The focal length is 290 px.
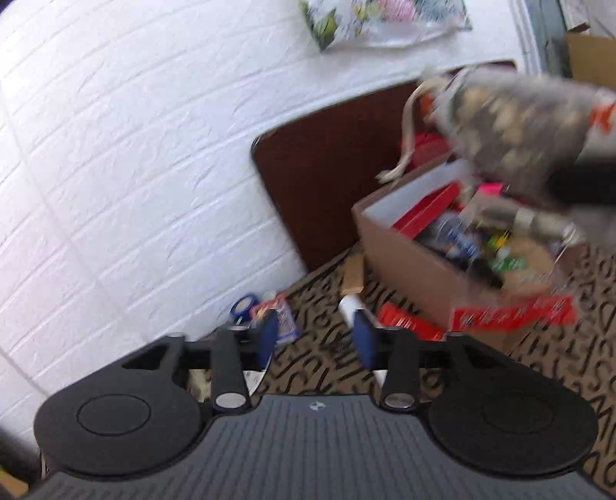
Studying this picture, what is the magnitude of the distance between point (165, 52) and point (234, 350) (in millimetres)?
391

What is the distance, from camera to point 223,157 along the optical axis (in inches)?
14.67

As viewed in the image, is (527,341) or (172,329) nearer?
(527,341)

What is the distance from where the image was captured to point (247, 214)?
1.379 ft

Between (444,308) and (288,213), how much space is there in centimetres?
26.6

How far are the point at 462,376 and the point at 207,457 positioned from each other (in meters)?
0.06

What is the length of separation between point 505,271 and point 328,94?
1.191 ft

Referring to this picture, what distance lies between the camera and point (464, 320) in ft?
0.57

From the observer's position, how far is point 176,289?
1.335ft

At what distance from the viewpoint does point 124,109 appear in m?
0.28

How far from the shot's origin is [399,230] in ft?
0.99

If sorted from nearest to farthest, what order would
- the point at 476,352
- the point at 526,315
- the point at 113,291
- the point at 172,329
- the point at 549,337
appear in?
the point at 476,352 → the point at 526,315 → the point at 549,337 → the point at 113,291 → the point at 172,329

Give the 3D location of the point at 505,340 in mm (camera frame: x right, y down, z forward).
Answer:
(183, 89, 225)

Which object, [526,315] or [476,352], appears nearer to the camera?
[476,352]

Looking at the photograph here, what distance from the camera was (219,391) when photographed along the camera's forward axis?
0.06 m

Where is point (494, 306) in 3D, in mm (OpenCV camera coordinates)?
(117, 38, 162)

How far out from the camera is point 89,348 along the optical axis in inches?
14.10

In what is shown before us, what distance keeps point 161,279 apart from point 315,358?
0.26 m

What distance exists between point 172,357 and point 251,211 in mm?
364

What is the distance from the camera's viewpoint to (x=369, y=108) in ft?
1.38

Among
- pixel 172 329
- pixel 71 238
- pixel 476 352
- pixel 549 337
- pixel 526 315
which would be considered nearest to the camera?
pixel 476 352

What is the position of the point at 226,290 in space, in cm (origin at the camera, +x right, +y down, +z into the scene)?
(-14.8, 6.8, 44.6)

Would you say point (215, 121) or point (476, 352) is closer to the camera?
point (476, 352)
